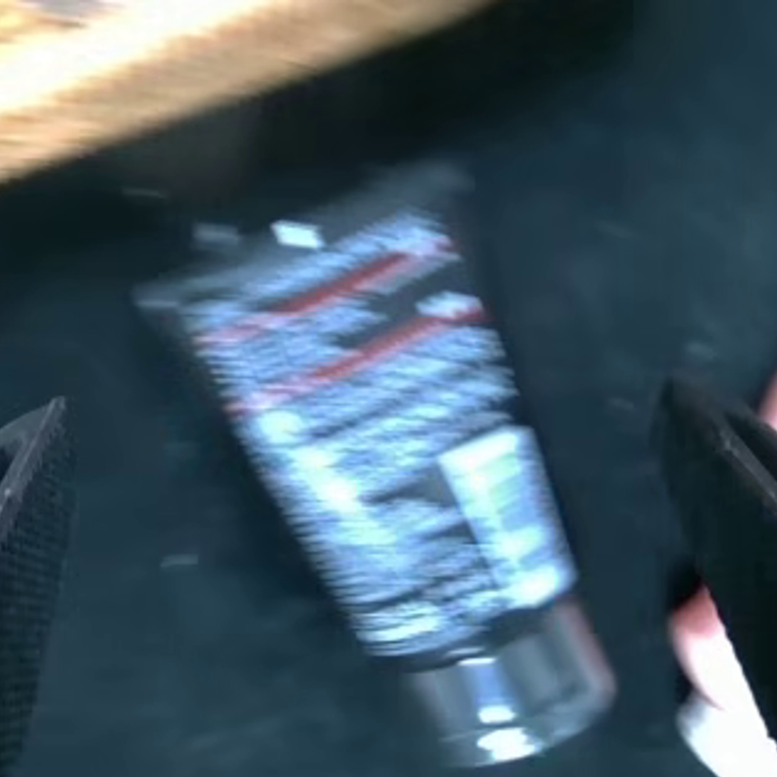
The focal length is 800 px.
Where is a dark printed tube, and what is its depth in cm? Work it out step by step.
Position in the image: (330, 325)
Endpoints: (292, 221), (557, 741)
Size in pixels = √((557 − 292)² + (741 − 221)²) = 584 px
Real size ≈ 13.0 cm
Depth = focal length × real size ÷ size in pixels = 800 × 13.0 ÷ 584 = 17.8 cm
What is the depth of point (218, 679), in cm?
20.9
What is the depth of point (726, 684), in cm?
20.5
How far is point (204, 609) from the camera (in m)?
0.20
